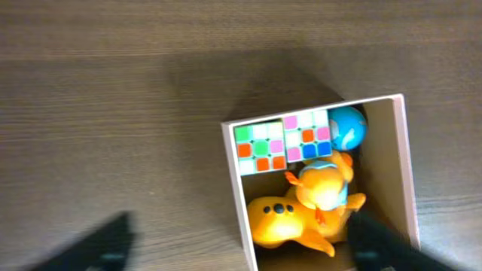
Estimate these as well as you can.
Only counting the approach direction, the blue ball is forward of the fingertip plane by 19.7 centimetres.
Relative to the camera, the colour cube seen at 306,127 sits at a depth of 28.8 centimetres.
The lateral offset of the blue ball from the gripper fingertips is 12.9 centimetres right.
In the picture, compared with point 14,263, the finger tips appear higher.
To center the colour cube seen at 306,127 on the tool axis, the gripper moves 7.7 centimetres right and 4.6 centimetres down.
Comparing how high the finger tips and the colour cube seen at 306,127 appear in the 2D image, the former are lower.
